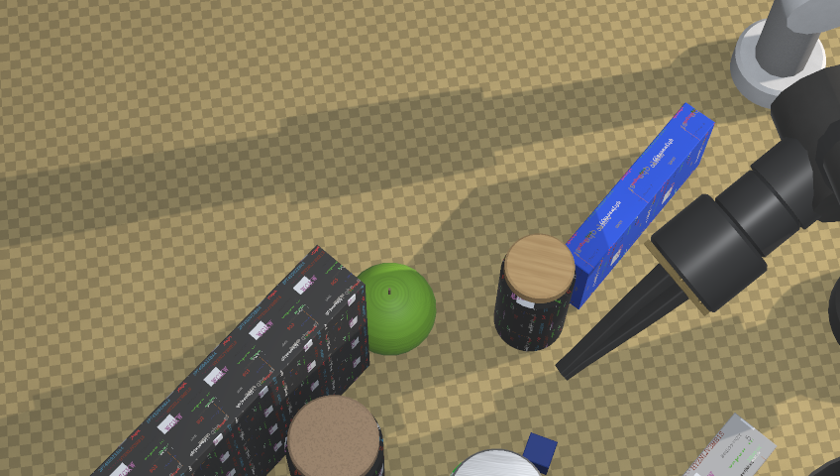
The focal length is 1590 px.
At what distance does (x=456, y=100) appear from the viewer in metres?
1.578

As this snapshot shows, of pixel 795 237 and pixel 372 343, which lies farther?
pixel 795 237

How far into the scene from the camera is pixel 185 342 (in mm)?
1474

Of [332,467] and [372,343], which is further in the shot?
[372,343]

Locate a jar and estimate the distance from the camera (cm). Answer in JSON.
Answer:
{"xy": [534, 292], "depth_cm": 135.2}

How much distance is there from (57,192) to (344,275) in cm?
38.7

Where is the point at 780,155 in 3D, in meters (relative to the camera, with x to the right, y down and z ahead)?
(0.294, -0.068, 1.303)

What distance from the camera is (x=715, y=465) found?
4.564 ft

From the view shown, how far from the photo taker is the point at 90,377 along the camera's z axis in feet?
4.791

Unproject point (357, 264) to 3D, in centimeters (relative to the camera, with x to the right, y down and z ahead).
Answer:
(-5.9, 2.5, 150.7)

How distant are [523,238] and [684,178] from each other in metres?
0.235

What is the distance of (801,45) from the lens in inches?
58.88

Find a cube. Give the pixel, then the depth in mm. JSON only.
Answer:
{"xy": [540, 451], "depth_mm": 1410}

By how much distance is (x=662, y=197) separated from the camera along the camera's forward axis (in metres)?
1.487

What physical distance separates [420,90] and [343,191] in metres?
0.134

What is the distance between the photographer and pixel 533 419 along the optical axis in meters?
1.448

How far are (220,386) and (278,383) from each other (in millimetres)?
49

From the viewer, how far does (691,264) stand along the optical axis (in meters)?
1.296

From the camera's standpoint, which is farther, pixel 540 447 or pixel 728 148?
pixel 728 148
